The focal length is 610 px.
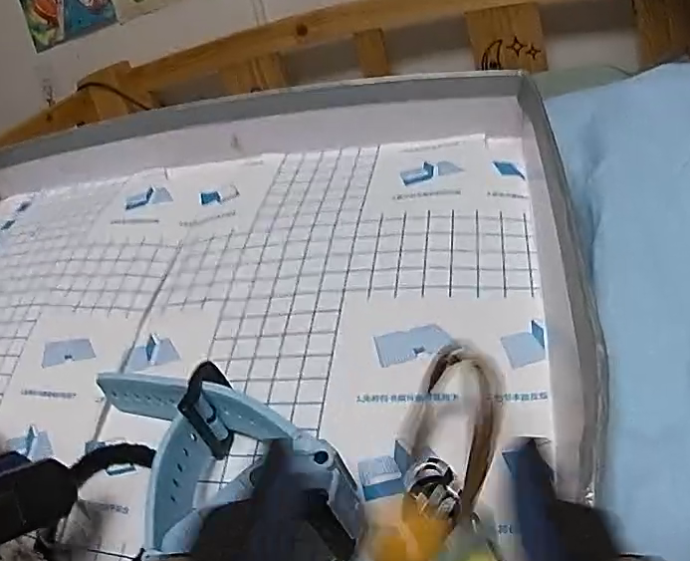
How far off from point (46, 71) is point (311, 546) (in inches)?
53.27

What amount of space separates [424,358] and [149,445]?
9.6 cm

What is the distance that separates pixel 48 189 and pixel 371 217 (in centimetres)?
22.7

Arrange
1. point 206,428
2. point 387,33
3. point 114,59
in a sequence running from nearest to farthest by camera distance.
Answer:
point 206,428, point 387,33, point 114,59

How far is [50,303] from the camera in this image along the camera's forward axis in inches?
10.38

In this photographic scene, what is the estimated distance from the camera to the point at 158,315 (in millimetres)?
242

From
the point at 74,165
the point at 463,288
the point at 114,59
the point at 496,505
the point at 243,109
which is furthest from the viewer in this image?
the point at 114,59

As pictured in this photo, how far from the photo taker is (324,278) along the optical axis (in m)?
0.235

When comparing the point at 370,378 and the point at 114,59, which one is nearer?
the point at 370,378

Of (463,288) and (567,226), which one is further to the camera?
(463,288)

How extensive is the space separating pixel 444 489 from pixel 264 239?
147 mm

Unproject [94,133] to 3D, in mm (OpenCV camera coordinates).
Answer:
(-150, -88, 336)

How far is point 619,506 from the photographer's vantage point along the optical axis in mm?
120

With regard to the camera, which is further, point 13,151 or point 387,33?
point 387,33

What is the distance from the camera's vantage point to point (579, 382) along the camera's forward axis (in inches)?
6.05

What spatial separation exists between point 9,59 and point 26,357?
127.4cm

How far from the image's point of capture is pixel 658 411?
13.6 cm

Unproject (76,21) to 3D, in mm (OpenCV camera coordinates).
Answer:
(-570, -540, 1115)

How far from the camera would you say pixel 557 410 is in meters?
0.168

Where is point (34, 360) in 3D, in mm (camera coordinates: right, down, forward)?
(-135, 33, 239)

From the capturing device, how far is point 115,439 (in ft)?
0.656

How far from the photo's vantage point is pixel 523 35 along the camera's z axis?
89.3cm

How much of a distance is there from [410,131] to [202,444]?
0.185 metres
